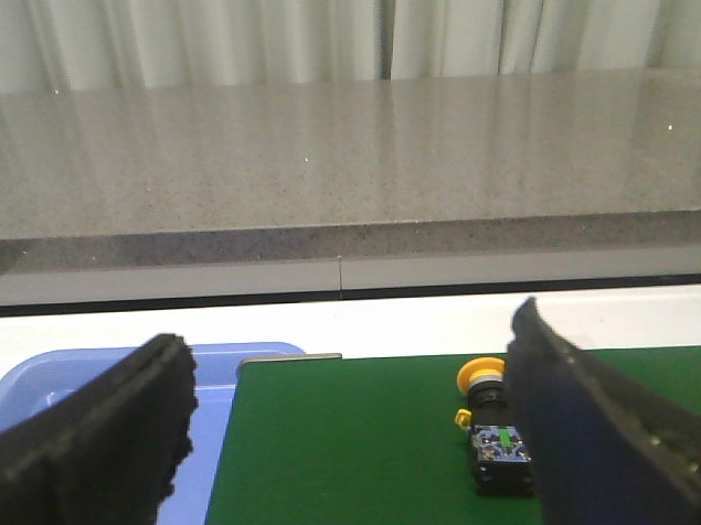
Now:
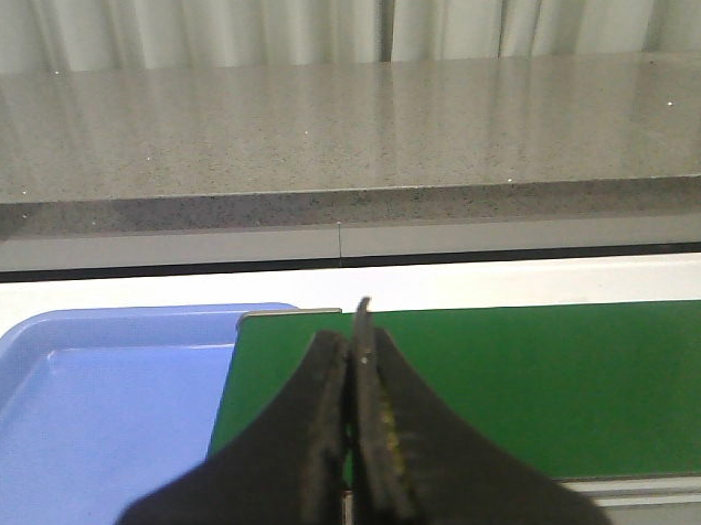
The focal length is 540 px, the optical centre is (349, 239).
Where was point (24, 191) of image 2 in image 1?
[24, 225]
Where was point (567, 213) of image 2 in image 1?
[568, 246]
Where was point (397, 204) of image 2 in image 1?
[398, 238]
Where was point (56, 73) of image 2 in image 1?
[56, 93]
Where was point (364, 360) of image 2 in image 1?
on the gripper
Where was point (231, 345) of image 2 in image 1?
[231, 391]
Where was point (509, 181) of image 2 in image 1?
[510, 215]
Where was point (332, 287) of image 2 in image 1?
[333, 321]
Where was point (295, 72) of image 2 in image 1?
[295, 91]
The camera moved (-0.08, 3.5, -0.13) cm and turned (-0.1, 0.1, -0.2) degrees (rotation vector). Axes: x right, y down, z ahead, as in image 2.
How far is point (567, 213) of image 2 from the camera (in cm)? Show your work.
In image 1: (568, 246)
Lens distortion: small
With the camera's turn undone = (568, 246) rotated by (0.1, -0.1, 0.2) degrees = (567, 246)
Shift in y = 246 - 213 = 33 px
Pixels from centre = 246 - 239 = 7 px
Depth = (focal length × move down - pixels from centre × move ahead) / shift = (540 × 3.5 - 7 × (-0.13)) / 33 = (1890 - (-0.91)) / 33 = 1890.91 / 33 = 57.3 cm
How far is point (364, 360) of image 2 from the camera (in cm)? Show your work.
In image 1: it moves with the camera, so can't triangulate
Depth ≈ 10.0 cm
